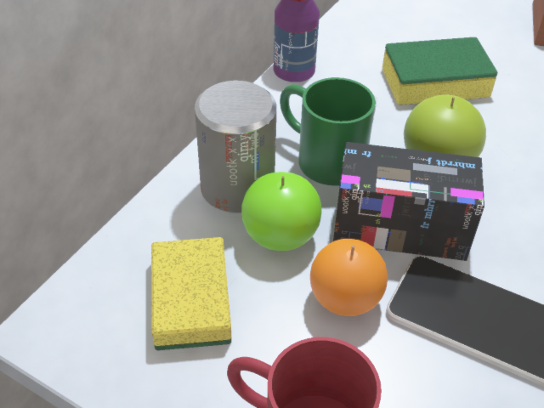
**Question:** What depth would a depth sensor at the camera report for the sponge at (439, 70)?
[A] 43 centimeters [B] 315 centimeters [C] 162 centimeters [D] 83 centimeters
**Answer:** D

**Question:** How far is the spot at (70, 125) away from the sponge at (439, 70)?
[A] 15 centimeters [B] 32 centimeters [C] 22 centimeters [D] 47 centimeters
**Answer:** D

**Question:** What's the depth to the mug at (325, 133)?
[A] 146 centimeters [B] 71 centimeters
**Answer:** B

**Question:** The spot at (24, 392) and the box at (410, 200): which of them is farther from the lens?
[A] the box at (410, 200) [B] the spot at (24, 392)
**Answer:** B

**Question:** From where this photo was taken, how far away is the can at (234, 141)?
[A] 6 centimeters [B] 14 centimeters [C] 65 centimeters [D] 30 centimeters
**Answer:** C

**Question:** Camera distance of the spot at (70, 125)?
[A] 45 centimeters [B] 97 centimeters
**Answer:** B

